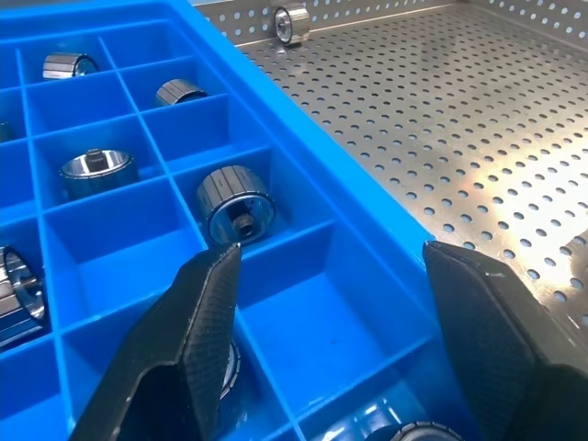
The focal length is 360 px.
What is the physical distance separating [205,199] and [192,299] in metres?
0.10

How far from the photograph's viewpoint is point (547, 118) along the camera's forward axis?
293mm

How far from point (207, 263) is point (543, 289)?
0.568 feet

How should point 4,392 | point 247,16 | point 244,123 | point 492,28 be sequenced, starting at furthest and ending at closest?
point 492,28 > point 247,16 > point 244,123 > point 4,392

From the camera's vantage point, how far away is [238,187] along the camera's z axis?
158mm

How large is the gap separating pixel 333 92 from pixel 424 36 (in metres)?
0.17

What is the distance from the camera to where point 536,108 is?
11.86 inches

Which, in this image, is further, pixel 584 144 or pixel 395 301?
pixel 584 144

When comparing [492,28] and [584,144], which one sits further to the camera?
[492,28]

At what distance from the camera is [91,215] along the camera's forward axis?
6.01 inches

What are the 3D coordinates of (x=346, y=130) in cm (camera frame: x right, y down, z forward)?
(3.8, -6.7, 26.4)

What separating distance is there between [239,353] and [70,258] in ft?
0.30

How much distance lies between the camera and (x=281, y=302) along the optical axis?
0.16 meters

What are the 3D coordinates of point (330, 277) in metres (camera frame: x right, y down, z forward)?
(0.017, 0.026, 0.167)

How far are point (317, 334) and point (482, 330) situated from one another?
8.7 centimetres

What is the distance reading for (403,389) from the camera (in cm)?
13.5

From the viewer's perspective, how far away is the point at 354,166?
0.14 meters

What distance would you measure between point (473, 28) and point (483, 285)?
17.67 inches

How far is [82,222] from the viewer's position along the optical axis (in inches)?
6.00

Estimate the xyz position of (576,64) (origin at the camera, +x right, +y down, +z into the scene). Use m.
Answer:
(0.285, -0.159, 0.360)

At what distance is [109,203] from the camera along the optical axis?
6.05 inches

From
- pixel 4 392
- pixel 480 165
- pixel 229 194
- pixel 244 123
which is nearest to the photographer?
pixel 4 392

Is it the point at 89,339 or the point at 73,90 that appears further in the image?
the point at 73,90
